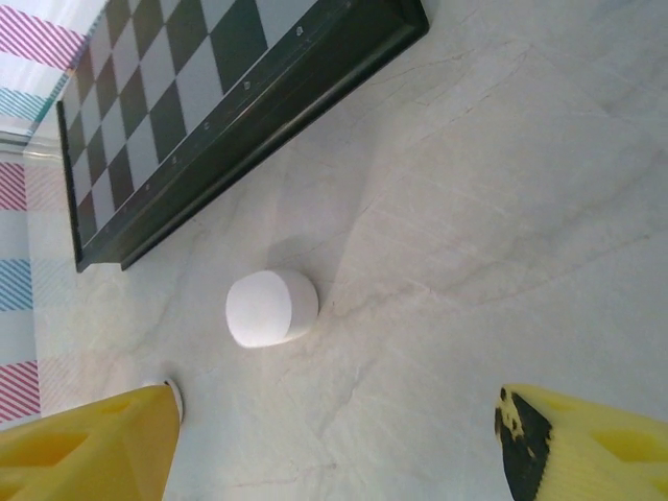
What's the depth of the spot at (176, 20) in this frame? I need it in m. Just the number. 0.248
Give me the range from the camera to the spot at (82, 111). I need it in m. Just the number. 0.363
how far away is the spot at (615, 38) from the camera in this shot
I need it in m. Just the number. 0.135
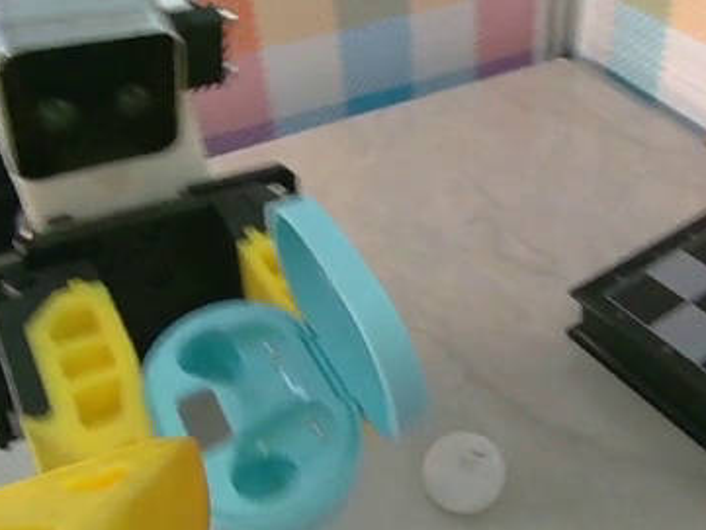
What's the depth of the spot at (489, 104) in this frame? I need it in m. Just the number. 0.821
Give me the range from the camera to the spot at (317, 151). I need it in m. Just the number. 0.780
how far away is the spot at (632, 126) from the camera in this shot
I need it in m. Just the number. 0.764
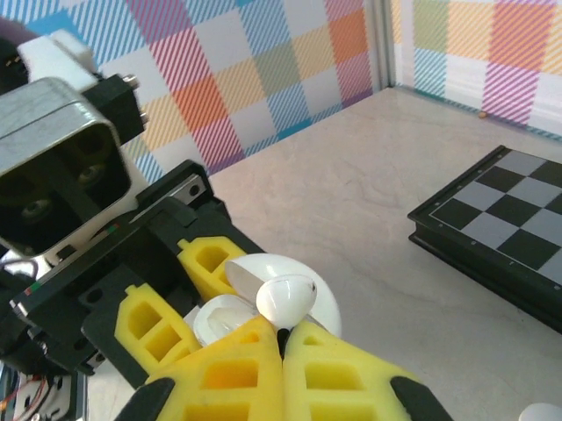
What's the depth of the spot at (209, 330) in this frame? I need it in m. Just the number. 0.115
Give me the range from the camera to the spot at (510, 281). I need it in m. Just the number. 0.334
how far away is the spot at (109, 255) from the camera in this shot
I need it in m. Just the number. 0.135
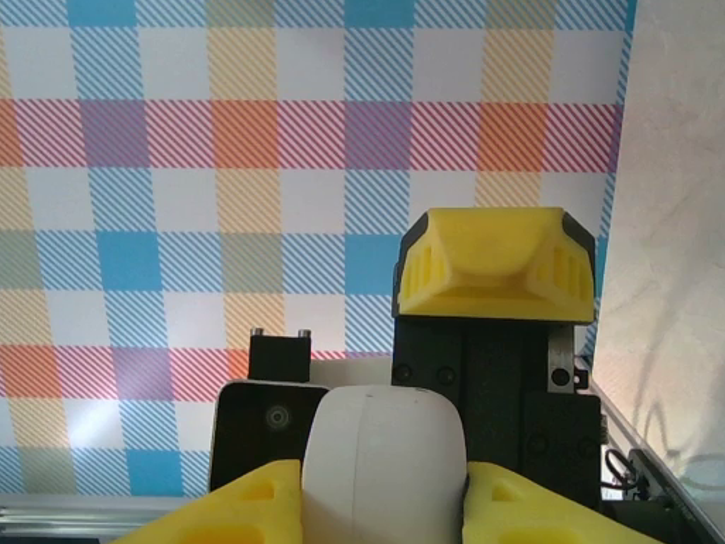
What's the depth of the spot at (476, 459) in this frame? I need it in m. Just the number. 0.178
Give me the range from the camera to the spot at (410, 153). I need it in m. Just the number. 0.737
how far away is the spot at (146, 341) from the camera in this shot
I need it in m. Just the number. 0.820
